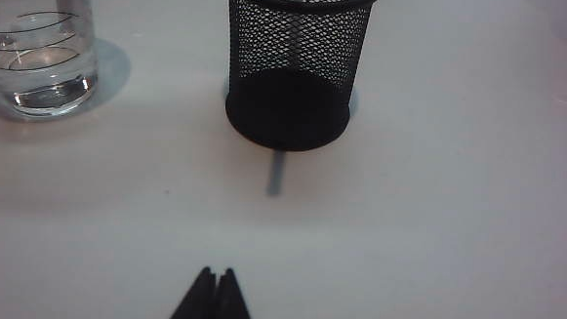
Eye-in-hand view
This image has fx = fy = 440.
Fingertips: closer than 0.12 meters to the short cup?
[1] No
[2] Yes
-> 1
